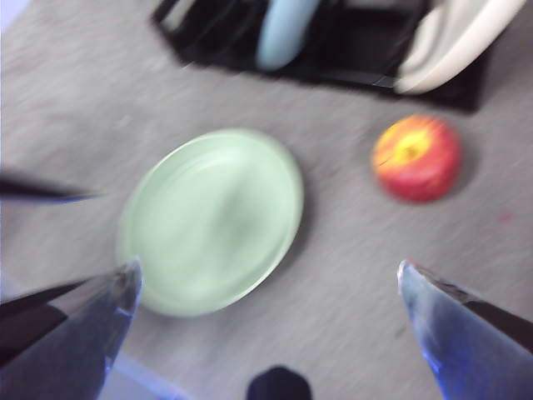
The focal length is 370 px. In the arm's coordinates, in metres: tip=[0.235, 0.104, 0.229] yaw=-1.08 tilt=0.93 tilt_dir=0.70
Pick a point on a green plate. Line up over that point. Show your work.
Green plate: pixel (211, 219)
Where the gripper would land: (339, 358)
Error right in the image ≈ -0.129 m
Error up in the image ≈ 0.147 m
Image right, in the arm's axes = (cos(yaw), sin(yaw)) = (cos(-1.08), sin(-1.08)) = (0.471, -0.882)
Image up, in the arm's axes = (-sin(yaw), cos(yaw)) = (0.882, 0.471)
Move = error right × image right + error up × image up = -0.129 × (0.471, -0.882) + 0.147 × (0.882, 0.471) = (0.069, 0.183) m
Goal = tip + move = (0.235, 0.104) + (0.069, 0.183) = (0.304, 0.287) m
Distance to move = √(0.069² + 0.183²) = 0.196 m
Lined up before moving (within 0.02 m)? 0.196 ≥ 0.02, so no
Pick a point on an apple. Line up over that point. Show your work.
Apple: pixel (416, 158)
Where the gripper would land: (339, 358)
Error right in the image ≈ 0.083 m
Error up in the image ≈ 0.141 m
Image right, in the arm's axes = (cos(yaw), sin(yaw)) = (cos(-1.08), sin(-1.08)) = (0.471, -0.882)
Image up, in the arm's axes = (-sin(yaw), cos(yaw)) = (0.882, 0.471)
Move = error right × image right + error up × image up = 0.083 × (0.471, -0.882) + 0.141 × (0.882, 0.471) = (0.163, -0.007) m
Goal = tip + move = (0.235, 0.104) + (0.163, -0.007) = (0.398, 0.097) m
Distance to move = √(0.163² + (-0.007)²) = 0.163 m
Lined up before moving (within 0.02 m)? 0.163 ≥ 0.02, so no
